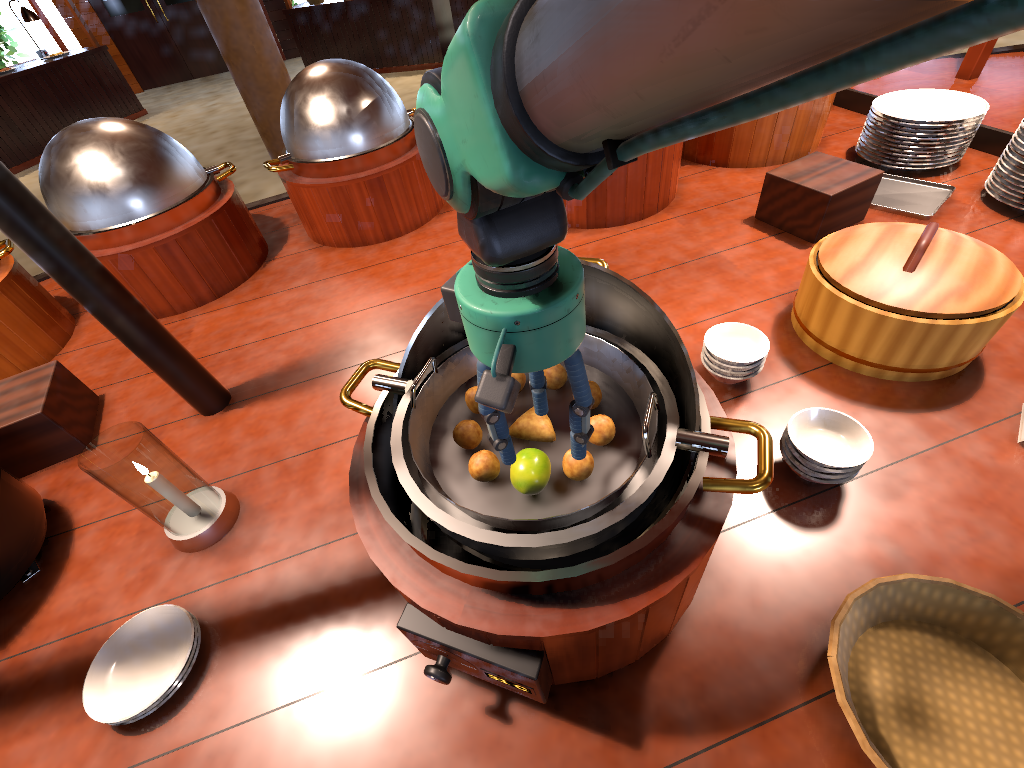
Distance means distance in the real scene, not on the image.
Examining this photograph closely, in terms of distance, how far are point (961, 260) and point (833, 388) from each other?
295 mm

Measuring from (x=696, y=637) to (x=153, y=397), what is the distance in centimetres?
125.3

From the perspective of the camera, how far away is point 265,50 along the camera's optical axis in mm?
4083

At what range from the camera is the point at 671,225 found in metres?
1.355

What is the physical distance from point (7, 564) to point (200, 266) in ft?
2.784

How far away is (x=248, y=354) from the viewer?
1.191m

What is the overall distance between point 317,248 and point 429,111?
57.28 inches

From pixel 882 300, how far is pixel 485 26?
0.895 metres

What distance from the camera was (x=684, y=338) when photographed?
102.3 cm

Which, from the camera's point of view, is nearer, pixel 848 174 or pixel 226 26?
pixel 848 174

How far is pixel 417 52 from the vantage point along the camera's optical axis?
267.39 inches

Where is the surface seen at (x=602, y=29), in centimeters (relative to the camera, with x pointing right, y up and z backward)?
(2.5, 9.6, -12.7)

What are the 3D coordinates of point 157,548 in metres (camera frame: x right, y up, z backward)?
(-0.630, -0.292, -0.829)

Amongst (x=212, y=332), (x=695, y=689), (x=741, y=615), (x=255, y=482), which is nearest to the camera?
(x=695, y=689)

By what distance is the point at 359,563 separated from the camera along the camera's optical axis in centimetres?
76.0

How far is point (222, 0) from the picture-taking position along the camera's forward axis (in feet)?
12.346

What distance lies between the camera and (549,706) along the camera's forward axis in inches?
23.34

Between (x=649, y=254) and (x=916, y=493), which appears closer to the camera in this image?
(x=916, y=493)

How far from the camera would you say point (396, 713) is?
23.99 inches

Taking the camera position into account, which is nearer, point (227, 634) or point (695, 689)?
point (695, 689)

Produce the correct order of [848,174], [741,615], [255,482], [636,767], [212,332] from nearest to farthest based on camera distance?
1. [636,767]
2. [741,615]
3. [255,482]
4. [848,174]
5. [212,332]

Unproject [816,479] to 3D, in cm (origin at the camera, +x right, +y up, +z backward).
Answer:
(46.3, -14.5, -71.0)

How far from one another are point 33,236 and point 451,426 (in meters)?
0.733
